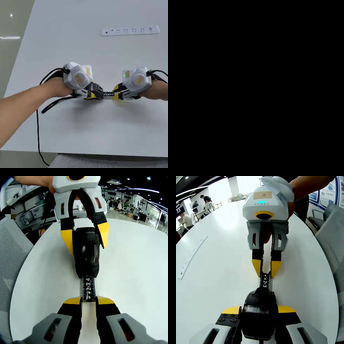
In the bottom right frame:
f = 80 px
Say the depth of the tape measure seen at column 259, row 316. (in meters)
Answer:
It's roughly 0.072 m from the lens.
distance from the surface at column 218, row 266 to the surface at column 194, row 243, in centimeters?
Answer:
Around 34.5 cm.
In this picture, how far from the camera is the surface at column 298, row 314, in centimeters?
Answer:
Around 13.1 cm.
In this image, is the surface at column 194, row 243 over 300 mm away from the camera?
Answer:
yep
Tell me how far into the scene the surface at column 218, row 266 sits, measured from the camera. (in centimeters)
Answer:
I'd estimate 23.9 cm.
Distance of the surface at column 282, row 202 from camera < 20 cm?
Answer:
yep
